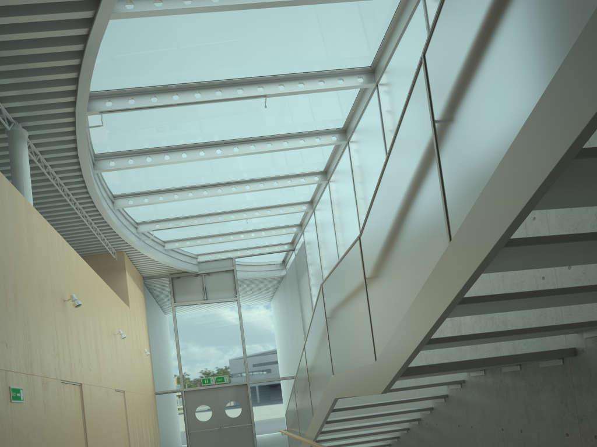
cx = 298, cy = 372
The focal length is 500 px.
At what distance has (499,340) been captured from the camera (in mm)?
3571

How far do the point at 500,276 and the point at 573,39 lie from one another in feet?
11.1

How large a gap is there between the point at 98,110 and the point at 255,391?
962 cm

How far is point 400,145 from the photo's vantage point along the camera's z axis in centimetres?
291

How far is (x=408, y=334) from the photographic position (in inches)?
121

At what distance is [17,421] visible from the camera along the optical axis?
4.75 m

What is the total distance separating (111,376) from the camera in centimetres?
905

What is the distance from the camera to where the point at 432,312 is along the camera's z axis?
8.86 ft

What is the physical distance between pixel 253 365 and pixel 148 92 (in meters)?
9.28

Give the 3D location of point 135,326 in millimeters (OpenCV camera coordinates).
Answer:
(-4118, -1146, 12517)

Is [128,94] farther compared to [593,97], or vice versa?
[128,94]

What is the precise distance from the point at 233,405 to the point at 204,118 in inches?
353

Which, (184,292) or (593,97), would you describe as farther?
(184,292)

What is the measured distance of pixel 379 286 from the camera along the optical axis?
354cm

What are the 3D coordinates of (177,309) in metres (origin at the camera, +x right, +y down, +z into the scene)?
(-3.69, -1.88, 15.09)

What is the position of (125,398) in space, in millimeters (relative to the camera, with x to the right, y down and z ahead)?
(-3566, 554, 10184)

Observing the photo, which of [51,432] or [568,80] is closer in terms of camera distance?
[568,80]

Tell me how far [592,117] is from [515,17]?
2.04ft

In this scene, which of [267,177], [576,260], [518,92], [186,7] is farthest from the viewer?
[267,177]

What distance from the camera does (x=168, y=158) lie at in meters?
8.83

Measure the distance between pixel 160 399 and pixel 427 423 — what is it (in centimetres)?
991

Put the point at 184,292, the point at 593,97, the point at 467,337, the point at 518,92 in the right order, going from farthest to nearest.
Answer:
the point at 184,292
the point at 467,337
the point at 518,92
the point at 593,97

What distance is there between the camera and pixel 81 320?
24.6 feet
